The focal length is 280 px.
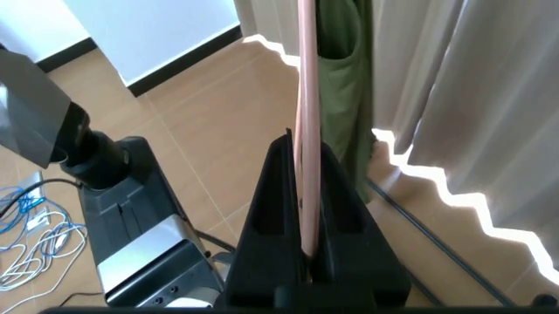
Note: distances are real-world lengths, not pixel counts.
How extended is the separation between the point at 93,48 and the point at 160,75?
975mm

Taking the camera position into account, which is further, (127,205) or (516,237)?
(516,237)

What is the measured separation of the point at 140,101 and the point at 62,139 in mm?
1568

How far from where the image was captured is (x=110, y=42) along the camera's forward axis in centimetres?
158.2

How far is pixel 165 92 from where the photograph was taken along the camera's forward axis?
1.785 meters

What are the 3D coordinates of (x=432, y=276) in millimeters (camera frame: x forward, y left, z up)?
(934, -509, -389)

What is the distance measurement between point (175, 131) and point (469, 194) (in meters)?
1.420

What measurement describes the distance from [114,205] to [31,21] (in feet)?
7.890

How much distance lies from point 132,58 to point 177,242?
1.656 m

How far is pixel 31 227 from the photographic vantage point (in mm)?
1414

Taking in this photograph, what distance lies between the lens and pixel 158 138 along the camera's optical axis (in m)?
1.595

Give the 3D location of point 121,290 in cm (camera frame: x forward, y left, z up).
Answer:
(39.5, 22.1, -18.5)

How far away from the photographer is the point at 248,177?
1.326 m

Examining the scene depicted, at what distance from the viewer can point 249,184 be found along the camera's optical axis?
1.307 m

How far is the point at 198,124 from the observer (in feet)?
5.169

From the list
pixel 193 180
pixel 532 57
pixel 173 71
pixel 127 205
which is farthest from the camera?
pixel 173 71

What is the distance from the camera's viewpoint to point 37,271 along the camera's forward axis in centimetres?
127.6

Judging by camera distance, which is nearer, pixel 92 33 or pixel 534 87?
pixel 534 87

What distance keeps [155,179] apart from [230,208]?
2.605 feet

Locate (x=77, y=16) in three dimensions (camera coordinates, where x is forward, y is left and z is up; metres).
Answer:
(1.414, 1.020, 0.723)

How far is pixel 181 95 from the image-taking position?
5.706 feet

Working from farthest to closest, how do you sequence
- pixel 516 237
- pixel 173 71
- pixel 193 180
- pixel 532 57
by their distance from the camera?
pixel 173 71 → pixel 193 180 → pixel 516 237 → pixel 532 57
